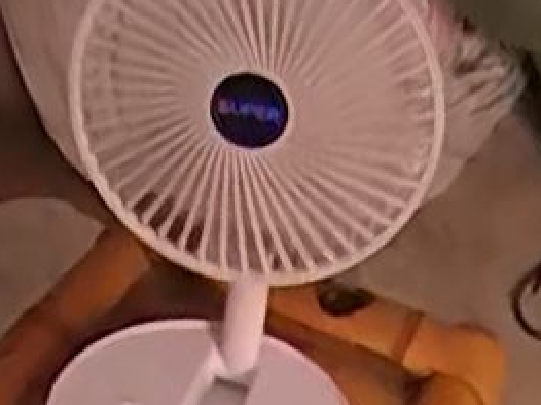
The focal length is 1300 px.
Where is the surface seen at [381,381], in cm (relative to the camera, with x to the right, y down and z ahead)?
(6.5, 10.6, 76.4)

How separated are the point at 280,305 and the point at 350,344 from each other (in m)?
0.050

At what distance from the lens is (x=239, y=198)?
22.45 inches

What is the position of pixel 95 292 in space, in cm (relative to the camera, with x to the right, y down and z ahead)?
(-10.5, 5.4, 77.3)

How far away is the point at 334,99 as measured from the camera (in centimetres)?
54.2

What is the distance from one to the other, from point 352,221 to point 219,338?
0.198m

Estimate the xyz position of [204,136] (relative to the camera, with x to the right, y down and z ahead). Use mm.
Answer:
(-29, -29, 571)

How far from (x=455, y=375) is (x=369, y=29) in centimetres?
29.7

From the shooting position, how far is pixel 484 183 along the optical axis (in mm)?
1310

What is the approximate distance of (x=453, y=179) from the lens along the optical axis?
131.2 cm

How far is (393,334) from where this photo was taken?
77.1 centimetres

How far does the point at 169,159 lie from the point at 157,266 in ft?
0.735

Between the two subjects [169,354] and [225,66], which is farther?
[169,354]

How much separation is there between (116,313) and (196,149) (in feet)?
0.629

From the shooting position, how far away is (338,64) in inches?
21.20

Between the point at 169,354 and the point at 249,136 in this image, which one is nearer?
the point at 249,136

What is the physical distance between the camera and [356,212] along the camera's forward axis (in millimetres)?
557

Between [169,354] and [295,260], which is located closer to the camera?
[295,260]

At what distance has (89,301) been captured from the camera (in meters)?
0.773

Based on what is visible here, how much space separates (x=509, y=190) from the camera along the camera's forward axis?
4.276ft

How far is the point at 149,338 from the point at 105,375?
0.041m
